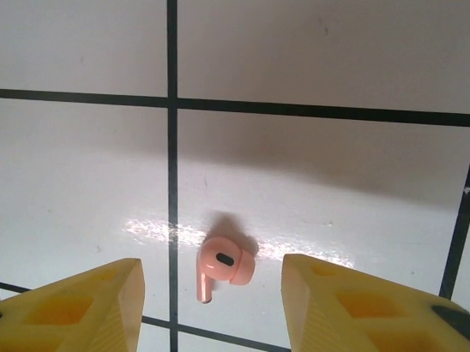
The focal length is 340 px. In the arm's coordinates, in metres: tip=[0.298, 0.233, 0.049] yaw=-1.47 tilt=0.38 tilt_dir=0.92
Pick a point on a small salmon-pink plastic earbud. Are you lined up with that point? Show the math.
Small salmon-pink plastic earbud: at (222, 261)
Spot straight below the gripper: (238, 219)
Error right in the picture ≈ -0.005 m
Error up in the picture ≈ -0.016 m
Picture right, in the arm's axes = (cos(yaw), sin(yaw)) = (cos(-1.47), sin(-1.47)) = (0.101, -0.995)
Picture up, in the arm's axes = (-sin(yaw), cos(yaw)) = (0.995, 0.101)
Move = error right · picture right + error up · picture up = -0.005 · (0.101, -0.995) + (-0.016) · (0.995, 0.101) = (-0.016, 0.003) m
Target = tip + move = (0.298, 0.233) + (-0.016, 0.003) = (0.282, 0.236) m
Length of the move = √((-0.016)² + 0.003²) = 0.016 m
Lined up (within 0.02 m)? 0.016 < 0.02, so yes
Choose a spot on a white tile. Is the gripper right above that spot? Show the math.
White tile: at (58, 15)
Spot straight below the gripper: (238, 219)
Error right in the picture ≈ -0.069 m
Error up in the picture ≈ 0.077 m
Picture right, in the arm's axes = (cos(yaw), sin(yaw)) = (cos(-1.47), sin(-1.47)) = (0.101, -0.995)
Picture up, in the arm's axes = (-sin(yaw), cos(yaw)) = (0.995, 0.101)
Move = error right · picture right + error up · picture up = -0.069 · (0.101, -0.995) + 0.077 · (0.995, 0.101) = (0.070, 0.076) m
Target = tip + move = (0.298, 0.233) + (0.070, 0.076) = (0.368, 0.309) m
Length of the move = √(0.070² + 0.076²) = 0.103 m
Lined up (within 0.02 m)? 0.103 ≥ 0.02, so no
